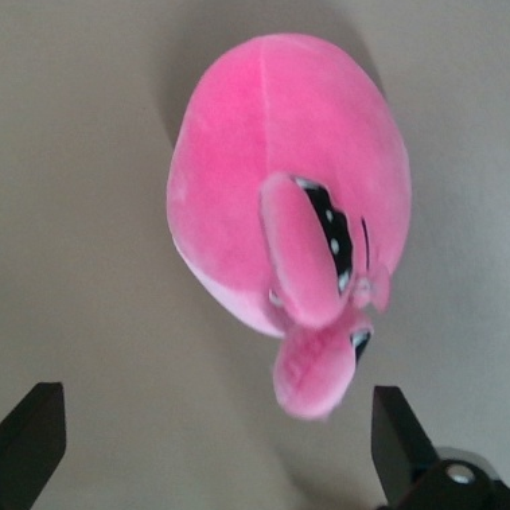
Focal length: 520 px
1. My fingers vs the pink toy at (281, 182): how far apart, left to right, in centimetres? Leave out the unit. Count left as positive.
-2.2
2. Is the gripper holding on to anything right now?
No, the gripper's jaws are open and not holding anything.
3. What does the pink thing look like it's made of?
It seems to be made of soft, plush fabric.
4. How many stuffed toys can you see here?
Just one.
